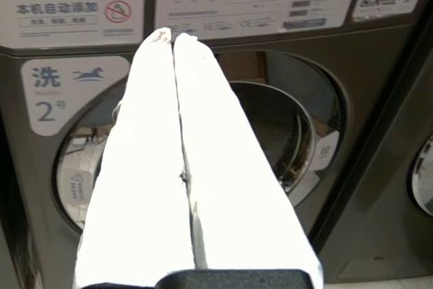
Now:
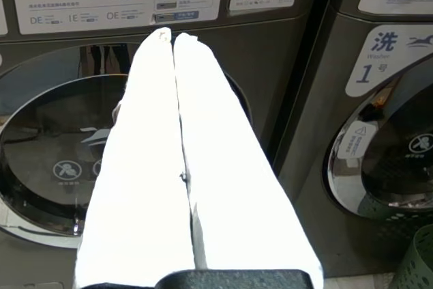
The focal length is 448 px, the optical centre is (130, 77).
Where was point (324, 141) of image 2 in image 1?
[415, 144]
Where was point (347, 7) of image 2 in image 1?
out of view
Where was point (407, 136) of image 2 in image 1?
out of view
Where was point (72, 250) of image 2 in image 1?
hidden
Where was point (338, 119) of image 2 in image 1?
out of view
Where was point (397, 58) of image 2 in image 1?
out of view
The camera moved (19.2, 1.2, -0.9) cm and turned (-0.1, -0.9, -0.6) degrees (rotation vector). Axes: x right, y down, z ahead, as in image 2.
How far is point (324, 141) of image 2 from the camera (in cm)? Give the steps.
In image 1: (415, 144)
Lens distortion: too large to triangulate
Estimated depth ≈ 85.8 cm
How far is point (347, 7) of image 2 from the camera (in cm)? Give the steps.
In image 1: out of view, so can't triangulate
Estimated depth ≈ 68.4 cm
